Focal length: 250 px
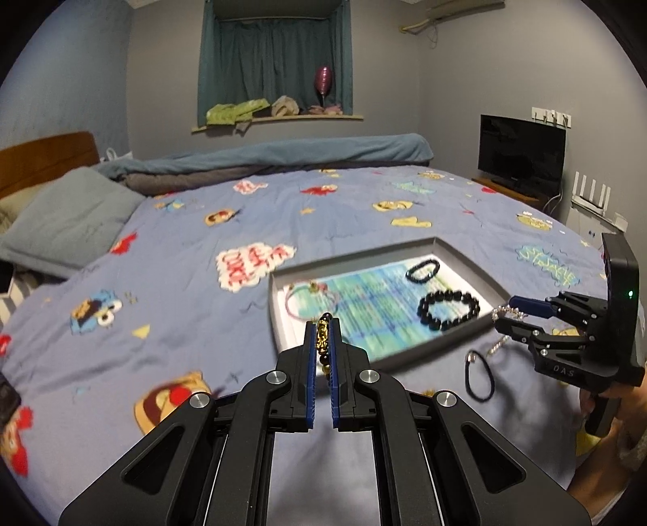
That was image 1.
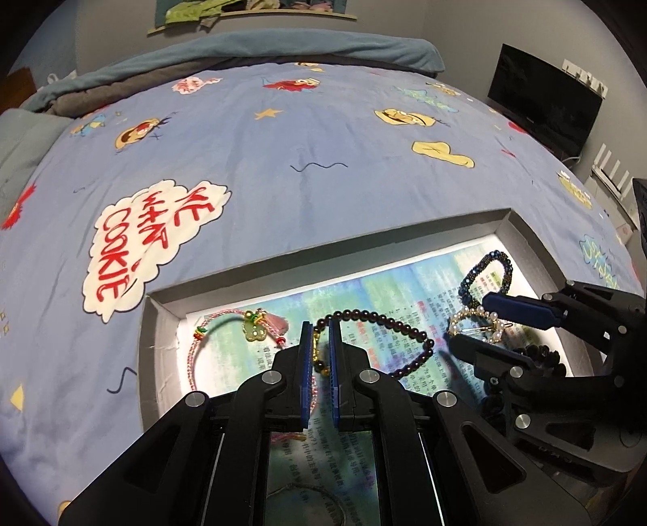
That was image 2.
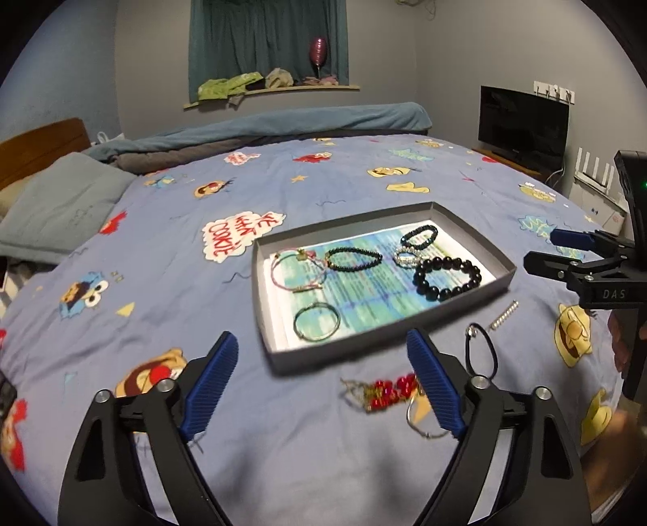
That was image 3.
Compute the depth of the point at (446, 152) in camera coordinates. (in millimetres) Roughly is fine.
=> 826 millimeters.
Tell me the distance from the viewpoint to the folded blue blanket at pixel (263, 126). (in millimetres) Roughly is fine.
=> 1001 millimeters.
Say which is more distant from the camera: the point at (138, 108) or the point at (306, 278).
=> The point at (138, 108).
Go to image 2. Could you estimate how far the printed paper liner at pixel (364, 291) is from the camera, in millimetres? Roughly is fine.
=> 161 millimeters.
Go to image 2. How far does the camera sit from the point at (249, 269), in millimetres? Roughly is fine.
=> 134 millimeters.
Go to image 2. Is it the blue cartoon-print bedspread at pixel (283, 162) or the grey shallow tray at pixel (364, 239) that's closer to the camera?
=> The grey shallow tray.
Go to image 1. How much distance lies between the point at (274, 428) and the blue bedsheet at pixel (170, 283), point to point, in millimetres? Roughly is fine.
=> 408 millimeters.
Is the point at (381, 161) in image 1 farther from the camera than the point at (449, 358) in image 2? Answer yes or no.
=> Yes.
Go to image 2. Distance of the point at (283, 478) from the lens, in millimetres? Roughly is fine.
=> 94 millimeters.
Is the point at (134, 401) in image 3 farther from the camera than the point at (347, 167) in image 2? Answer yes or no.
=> No.
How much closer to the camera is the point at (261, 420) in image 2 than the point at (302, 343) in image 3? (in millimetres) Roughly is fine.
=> 171 millimeters.
